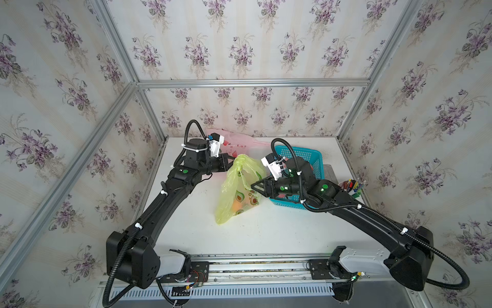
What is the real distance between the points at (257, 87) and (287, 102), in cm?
20.3
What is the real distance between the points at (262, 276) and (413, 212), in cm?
66.2
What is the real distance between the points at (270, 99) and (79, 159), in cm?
89.1
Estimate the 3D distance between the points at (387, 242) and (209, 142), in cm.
58.7
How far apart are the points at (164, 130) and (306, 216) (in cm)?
97.8
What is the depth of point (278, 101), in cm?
107.9
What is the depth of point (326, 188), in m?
0.53
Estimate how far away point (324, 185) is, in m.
0.54
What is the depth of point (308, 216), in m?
0.89
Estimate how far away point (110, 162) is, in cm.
79.5
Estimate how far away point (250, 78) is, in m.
0.97
